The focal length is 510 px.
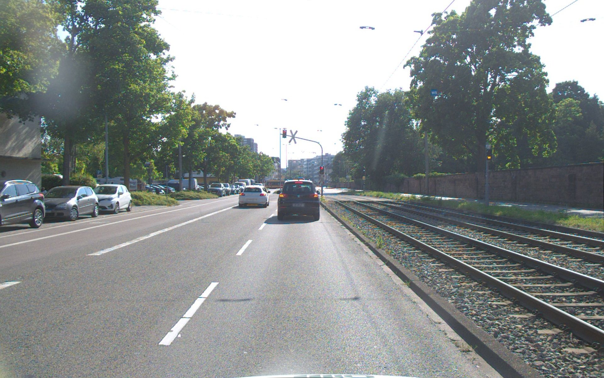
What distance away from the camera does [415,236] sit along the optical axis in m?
15.3

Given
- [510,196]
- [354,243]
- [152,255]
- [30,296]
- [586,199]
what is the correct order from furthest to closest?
[510,196] → [586,199] → [354,243] → [152,255] → [30,296]

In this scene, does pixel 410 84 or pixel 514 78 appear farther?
pixel 410 84

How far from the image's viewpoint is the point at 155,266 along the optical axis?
9.00 metres

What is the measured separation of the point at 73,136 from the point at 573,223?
2431 cm

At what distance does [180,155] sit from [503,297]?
5242 cm

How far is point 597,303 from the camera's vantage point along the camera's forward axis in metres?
6.71

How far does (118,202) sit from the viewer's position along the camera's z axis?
28191 millimetres

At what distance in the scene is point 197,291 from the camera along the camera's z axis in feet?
23.0

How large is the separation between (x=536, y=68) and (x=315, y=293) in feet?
111

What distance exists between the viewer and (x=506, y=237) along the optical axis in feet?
47.4

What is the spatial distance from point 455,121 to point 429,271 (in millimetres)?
36160

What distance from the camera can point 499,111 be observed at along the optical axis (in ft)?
116

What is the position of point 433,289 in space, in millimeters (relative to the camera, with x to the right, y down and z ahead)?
(1753, 1357, 7027)

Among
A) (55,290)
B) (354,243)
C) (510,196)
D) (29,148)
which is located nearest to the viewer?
(55,290)

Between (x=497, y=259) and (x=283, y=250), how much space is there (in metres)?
4.55

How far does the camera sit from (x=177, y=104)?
39.3 m

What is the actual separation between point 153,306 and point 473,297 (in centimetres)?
413

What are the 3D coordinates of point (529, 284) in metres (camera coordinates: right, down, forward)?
(3.49, 1.48, 7.98)

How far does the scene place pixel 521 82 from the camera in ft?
115

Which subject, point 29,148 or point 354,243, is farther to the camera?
point 29,148

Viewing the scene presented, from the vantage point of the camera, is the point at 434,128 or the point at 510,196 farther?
the point at 434,128

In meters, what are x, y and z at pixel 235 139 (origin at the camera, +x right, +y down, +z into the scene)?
(-10.30, -6.47, 73.44)
